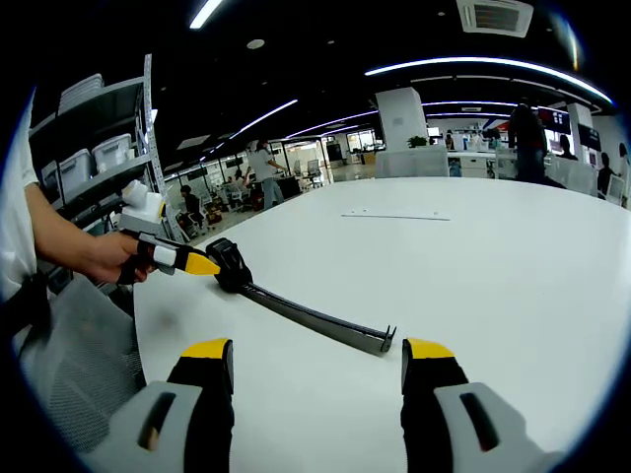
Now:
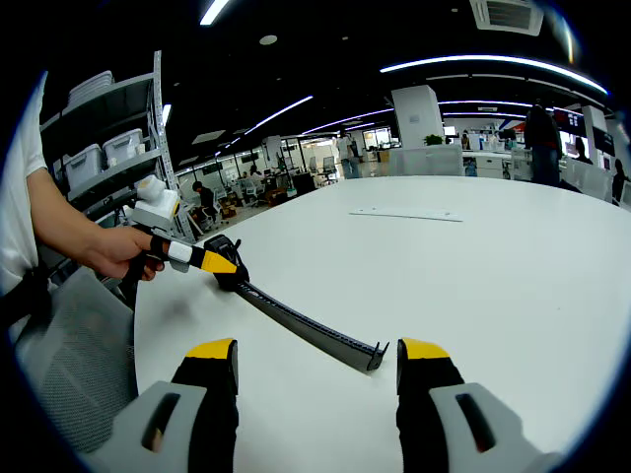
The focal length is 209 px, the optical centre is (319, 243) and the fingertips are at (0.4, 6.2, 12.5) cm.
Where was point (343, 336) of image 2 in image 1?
[354, 325]
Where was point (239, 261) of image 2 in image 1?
[242, 263]
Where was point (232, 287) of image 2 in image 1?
[236, 288]
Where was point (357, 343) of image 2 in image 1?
[368, 330]
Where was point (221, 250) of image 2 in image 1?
[225, 253]
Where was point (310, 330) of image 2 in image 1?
[321, 322]
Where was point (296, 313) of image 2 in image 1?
[305, 309]
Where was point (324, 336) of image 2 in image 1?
[336, 326]
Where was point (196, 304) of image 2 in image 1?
[199, 306]
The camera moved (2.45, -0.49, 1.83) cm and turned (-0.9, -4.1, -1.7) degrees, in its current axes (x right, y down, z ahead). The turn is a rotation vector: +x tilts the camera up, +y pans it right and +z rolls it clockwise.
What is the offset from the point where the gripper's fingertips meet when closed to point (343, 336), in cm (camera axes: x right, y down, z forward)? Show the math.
Same point in image 1: (354, 325)
Lens distortion: small
Corrected for the turn = (354, 325) rotated by (0.9, 4.1, 1.7) degrees = (367, 324)
Disparity in x = 367 - 343 = 24 px
Pixels from centre = 367 - 319 = 48 px
Depth = (focal length · move right - pixels from centre · move ahead) / disparity = (209 · 2.45 - 48 · 1.83) / 24 = (512.05 - 87.84) / 24 = 424.21 / 24 = 17.7 cm
Right of the camera ≈ 2.2 cm
Down from the camera ≈ 8.6 cm
From the fingertips = (right, down, depth) - fingertips = (2.2, 8.6, 17.7) - (0.4, 6.2, 12.5) = (1.8, 2.4, 5.2) cm
Between the fingers? no
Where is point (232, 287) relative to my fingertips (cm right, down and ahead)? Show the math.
Same point in image 1: (236, 288)
Lens distortion: small
Corrected for the turn = (236, 288) rotated by (0.9, 4.1, 1.7) degrees = (252, 281)
Disparity in x = 252 - 232 = 20 px
Pixels from centre = 252 - 319 = -67 px
Depth = (focal length · move right - pixels from centre · move ahead) / disparity = (209 · 2.45 - (-67) · 1.83) / 20 = (512.05 - (-122.61)) / 20 = 634.66 / 20 = 31.7 cm
Right of the camera ≈ -14.4 cm
Down from the camera ≈ 7.3 cm
From the fingertips = (right, down, depth) - fingertips = (-14.4, 7.3, 31.7) - (0.4, 6.2, 12.5) = (-14.8, 1.1, 19.2) cm
Between the fingers? no
